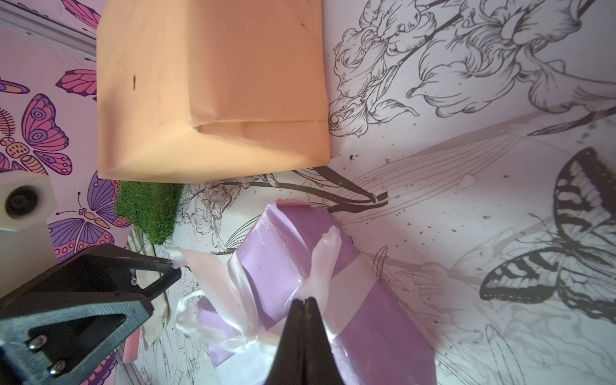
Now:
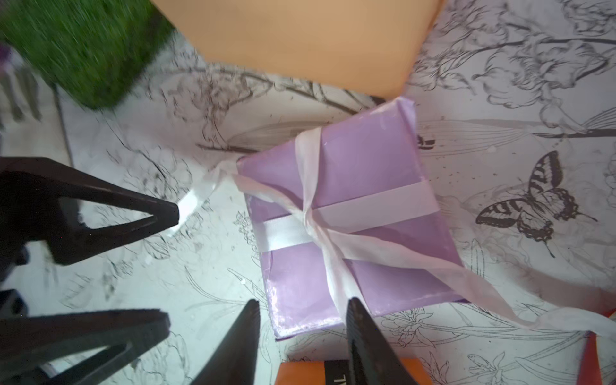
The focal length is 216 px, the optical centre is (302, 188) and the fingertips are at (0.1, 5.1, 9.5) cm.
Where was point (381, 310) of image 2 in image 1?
out of view
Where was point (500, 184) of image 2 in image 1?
[502, 229]
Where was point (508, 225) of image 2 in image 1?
[541, 297]
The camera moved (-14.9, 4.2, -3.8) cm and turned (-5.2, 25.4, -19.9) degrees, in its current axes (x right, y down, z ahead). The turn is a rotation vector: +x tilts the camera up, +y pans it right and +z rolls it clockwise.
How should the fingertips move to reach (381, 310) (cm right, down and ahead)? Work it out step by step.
Same point in image 1: out of view, so can't triangulate
Estimated depth ≈ 14.5 cm
Right of the camera ≈ 5.3 cm
Down from the camera ≈ 7.6 cm
Offset = (right, down, depth) − fingertips = (5.3, 7.6, 14.5) − (0.1, 5.1, 9.5) = (5.2, 2.5, 5.0) cm
Would the fingertips close on that exact spot? no
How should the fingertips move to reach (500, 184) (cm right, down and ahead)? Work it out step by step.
Same point in image 1: (502, 229)
Lens distortion: small
Corrected for the turn = (502, 229) rotated by (5.2, -25.4, 19.9) degrees = (354, 238)
Parallax in x = 354 − 500 = -146 px
Pixels from centre = 354 − 302 = 52 px
Depth = (focal length × move right − pixels from centre × move ahead) / parallax = (216 × (-14.9) − 52 × (-3.8)) / (-146) = (-3218.4 − (-197.6)) / (-146) = -3020.8 / (-146) = 20.7 cm
Right of the camera = (x − centre x) × depth / focal length = (500 − 302) × 20.7 / 216 = 19.0 cm
Down from the camera = (y − centre y) × depth / focal length = (184 − 188) × 20.7 / 216 = -0.4 cm
Offset = (right, down, depth) − fingertips = (19.0, -0.4, 20.7) − (0.1, 5.1, 9.5) = (18.9, -5.5, 11.2) cm
Would the fingertips close on that exact spot? no
